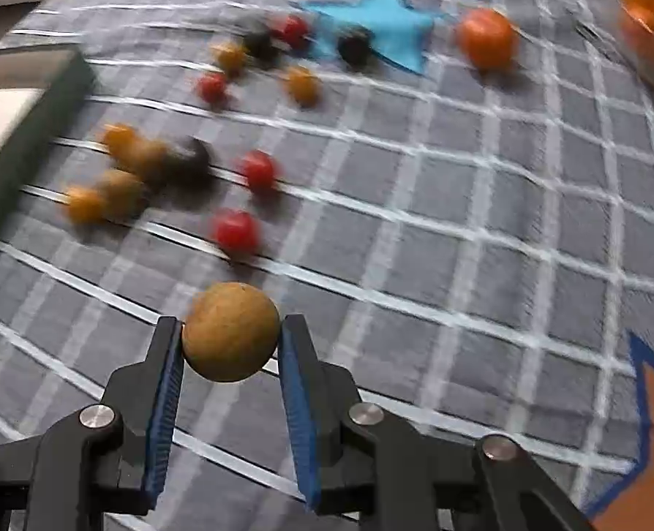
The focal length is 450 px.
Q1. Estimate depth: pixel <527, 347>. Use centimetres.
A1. 17.6 centimetres

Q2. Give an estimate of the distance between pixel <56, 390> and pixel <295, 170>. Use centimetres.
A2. 16.3 centimetres

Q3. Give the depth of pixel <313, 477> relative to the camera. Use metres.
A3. 0.068 metres

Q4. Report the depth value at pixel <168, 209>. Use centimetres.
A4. 22.3 centimetres

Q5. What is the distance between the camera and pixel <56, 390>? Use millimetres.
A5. 178 millimetres

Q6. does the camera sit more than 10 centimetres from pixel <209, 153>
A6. yep

